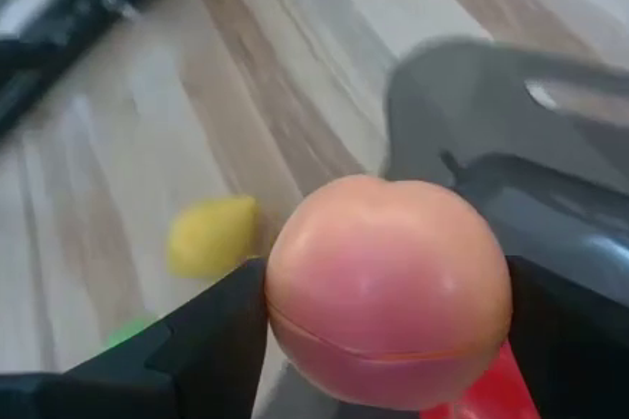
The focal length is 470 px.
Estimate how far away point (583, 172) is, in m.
0.200
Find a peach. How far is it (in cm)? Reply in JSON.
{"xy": [389, 290], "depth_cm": 8.3}
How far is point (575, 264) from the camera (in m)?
0.193
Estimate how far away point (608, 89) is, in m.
0.135
